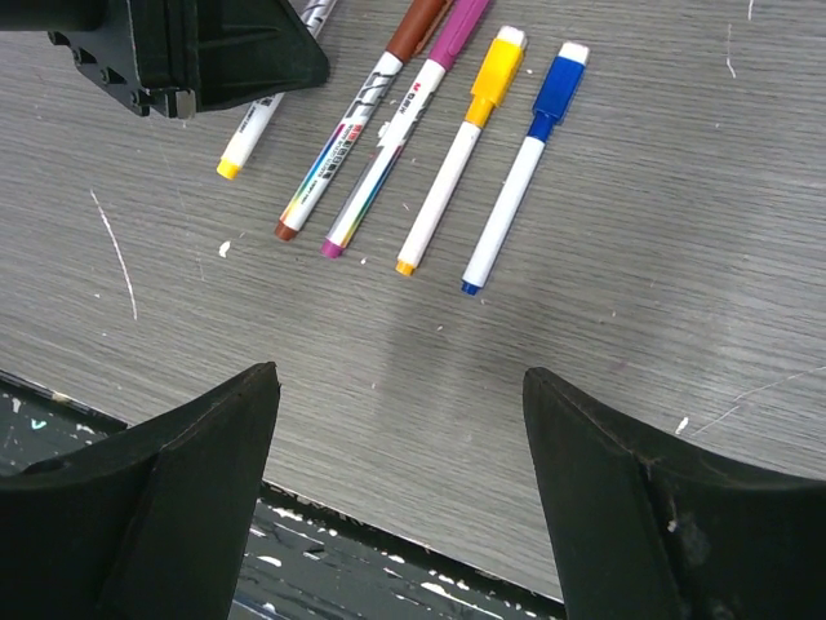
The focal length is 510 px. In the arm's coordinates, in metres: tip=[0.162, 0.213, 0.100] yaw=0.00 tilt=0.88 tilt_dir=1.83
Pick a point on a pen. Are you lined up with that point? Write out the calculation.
Pen: at (565, 70)
Spot straight below the gripper: (460, 347)
Offset right in the picture ≈ 0.046 m
Offset up in the picture ≈ 0.115 m
Picture right, in the arm's axes = (cos(yaw), sin(yaw)) = (cos(0.00), sin(0.00)) = (1.000, 0.000)
Picture up, in the arm's axes = (-sin(yaw), cos(yaw)) = (0.000, 1.000)
Move = offset right × picture right + offset up × picture up = 0.046 × (1.000, 0.000) + 0.115 × (0.000, 1.000) = (0.046, 0.115) m
New position = tip + move = (0.162, 0.213) + (0.046, 0.115) = (0.208, 0.328) m
Length of the move = √(0.046² + 0.115²) = 0.124 m
Lined up (within 0.02 m)? 0.124 ≥ 0.02, so no
